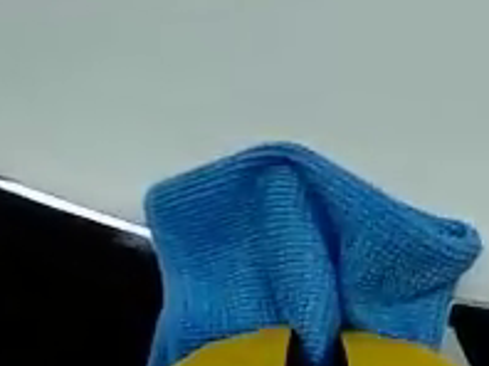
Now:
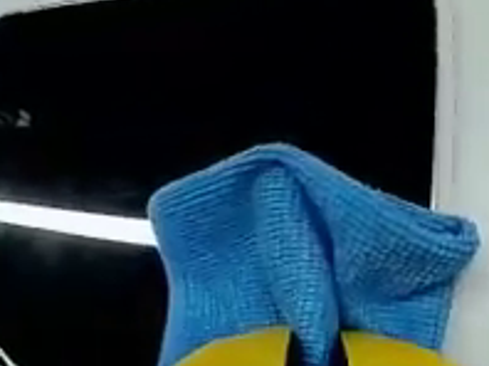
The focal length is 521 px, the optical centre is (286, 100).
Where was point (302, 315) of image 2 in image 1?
moved
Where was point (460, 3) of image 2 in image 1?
out of view
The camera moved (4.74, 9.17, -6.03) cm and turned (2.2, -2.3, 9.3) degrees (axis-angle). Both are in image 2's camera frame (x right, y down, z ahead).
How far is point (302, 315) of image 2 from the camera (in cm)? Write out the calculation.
Same point in image 1: it moved, so can't triangulate
Estimated depth ≈ 10.3 cm
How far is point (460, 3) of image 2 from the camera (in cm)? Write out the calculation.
Same point in image 1: out of view, so can't triangulate
Estimated depth ≈ 17.0 cm
